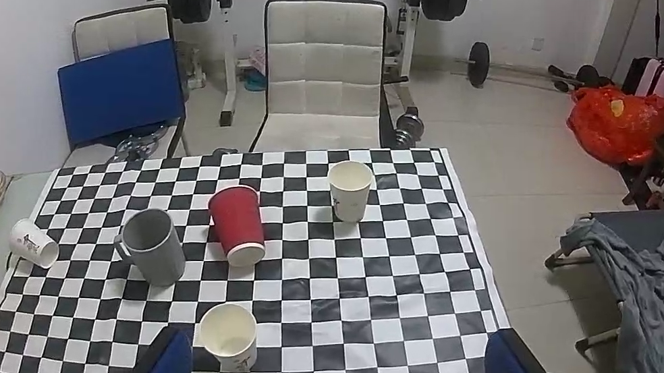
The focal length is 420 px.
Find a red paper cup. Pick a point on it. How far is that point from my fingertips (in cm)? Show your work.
Where the fingertips would meet: at (340, 334), depth ≈ 12.9 cm
Red paper cup: at (233, 208), depth ≈ 64.7 cm
Forward = object depth − fingertip depth = 64.7 − 12.9 = 51.8 cm
Right of the fingertips ≈ -16.5 cm
Down from the fingertips ≈ -5.6 cm
Straight-line distance = √(forward² + right² + down²) = √(51.8² + (-16.5)² + (-5.6)²) = 54.7 cm
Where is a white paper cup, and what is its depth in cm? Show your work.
Position in the image: (349, 180)
Edge pixels: (351, 160), (351, 222)
Apparent size = 222 − 160 = 62 px
Actual size ≈ 10.6 cm
Distance = focal length × actual size ÷ apparent size = 420 × 10.6 ÷ 62 = 71.8 cm
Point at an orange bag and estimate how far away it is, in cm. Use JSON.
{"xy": [615, 125], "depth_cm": 189.2}
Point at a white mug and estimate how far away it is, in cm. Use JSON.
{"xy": [30, 241], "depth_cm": 60.2}
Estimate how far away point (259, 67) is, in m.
2.34
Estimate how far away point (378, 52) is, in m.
1.31
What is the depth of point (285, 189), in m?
0.79
